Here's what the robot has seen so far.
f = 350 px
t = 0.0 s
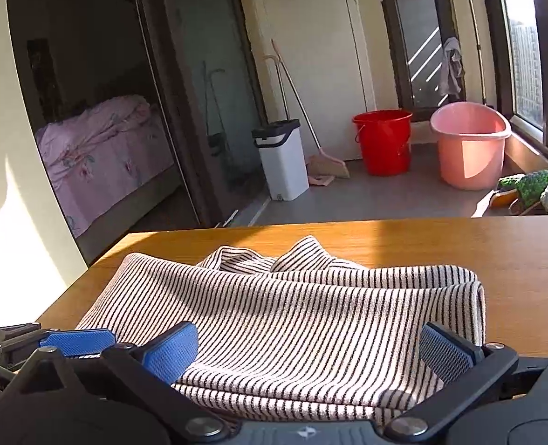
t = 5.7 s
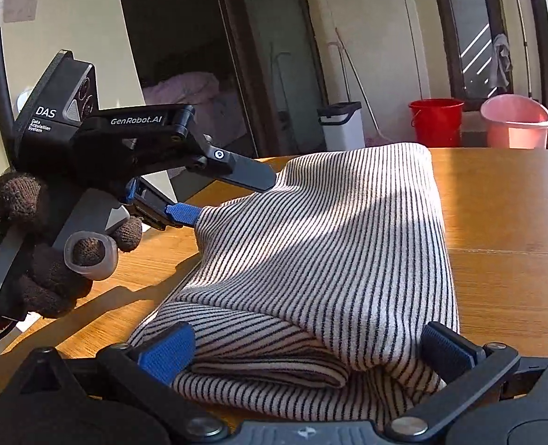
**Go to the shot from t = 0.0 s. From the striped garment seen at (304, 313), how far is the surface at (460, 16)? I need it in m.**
2.16

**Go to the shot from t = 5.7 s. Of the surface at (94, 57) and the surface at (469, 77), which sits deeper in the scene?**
surface at (469, 77)

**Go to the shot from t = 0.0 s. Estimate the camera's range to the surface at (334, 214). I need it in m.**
1.60

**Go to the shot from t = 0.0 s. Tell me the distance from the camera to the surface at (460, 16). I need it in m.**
1.58

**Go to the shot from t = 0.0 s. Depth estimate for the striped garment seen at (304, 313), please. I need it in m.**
0.22

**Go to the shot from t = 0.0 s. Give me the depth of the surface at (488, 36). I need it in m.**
1.57

